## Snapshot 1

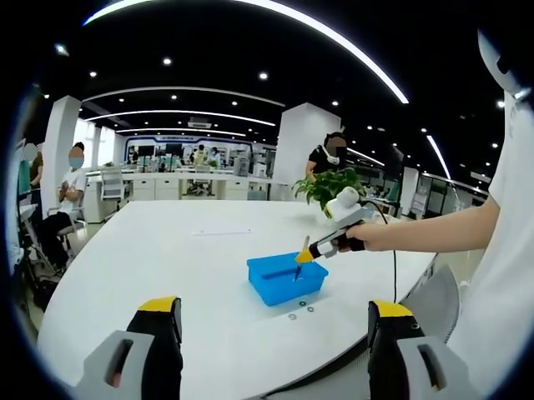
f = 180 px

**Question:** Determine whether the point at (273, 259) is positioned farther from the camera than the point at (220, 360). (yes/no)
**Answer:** Yes.

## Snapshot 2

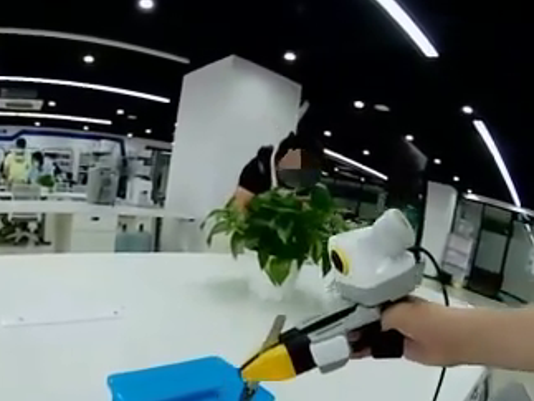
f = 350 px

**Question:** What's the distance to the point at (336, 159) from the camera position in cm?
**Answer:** About 577.7 cm.

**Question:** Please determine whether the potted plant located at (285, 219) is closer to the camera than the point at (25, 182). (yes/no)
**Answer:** Yes.

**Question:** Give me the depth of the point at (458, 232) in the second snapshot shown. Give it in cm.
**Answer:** About 572.4 cm.

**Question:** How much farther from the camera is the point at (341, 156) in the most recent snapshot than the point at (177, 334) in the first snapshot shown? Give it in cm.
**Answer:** 570.7 cm.

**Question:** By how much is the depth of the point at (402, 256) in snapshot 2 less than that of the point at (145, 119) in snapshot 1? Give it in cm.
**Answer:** 363.7 cm.

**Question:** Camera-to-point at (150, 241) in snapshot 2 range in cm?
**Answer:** About 429.9 cm.

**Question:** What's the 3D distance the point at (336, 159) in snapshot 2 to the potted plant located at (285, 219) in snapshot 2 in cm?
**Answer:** About 508.5 cm.

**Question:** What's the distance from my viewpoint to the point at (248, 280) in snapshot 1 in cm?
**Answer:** About 41.0 cm.

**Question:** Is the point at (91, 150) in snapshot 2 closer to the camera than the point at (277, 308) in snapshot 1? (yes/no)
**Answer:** No.

